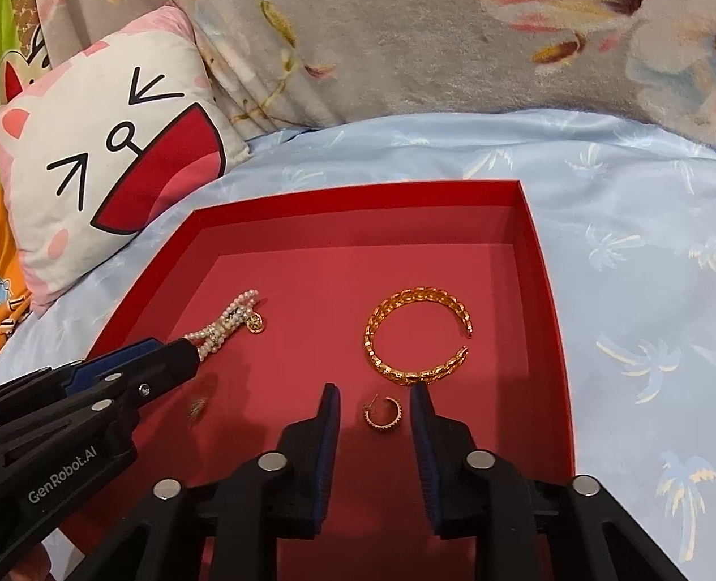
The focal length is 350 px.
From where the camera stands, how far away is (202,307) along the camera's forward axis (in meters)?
0.24

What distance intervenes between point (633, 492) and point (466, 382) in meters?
0.10

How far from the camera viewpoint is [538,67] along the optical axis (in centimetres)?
24.9

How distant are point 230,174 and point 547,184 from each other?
300mm

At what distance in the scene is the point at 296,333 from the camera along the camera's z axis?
20.5 cm

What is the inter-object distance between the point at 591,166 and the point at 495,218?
11.3cm

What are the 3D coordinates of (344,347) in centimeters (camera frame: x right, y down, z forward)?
(-0.8, 3.1, 19.0)

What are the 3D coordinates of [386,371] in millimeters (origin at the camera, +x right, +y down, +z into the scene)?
(14, 40, 168)

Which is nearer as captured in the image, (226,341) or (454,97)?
(226,341)

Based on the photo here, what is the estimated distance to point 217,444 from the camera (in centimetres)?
16.2

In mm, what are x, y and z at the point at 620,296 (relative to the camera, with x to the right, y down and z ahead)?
(153, 2, 164)

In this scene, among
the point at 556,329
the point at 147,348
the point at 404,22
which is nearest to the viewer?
the point at 556,329

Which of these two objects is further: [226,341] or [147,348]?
[226,341]

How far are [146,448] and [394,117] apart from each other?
370mm

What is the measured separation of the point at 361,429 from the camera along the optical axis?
0.505 ft

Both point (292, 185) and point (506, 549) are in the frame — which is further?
point (292, 185)

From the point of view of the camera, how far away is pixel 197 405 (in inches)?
7.14

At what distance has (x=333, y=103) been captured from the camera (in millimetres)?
382

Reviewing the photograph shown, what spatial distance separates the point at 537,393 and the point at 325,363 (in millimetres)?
109

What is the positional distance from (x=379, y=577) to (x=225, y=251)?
258mm

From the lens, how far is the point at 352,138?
0.35 meters

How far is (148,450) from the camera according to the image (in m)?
0.17

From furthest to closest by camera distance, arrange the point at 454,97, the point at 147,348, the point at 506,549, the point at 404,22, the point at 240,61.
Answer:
1. the point at 240,61
2. the point at 454,97
3. the point at 404,22
4. the point at 147,348
5. the point at 506,549
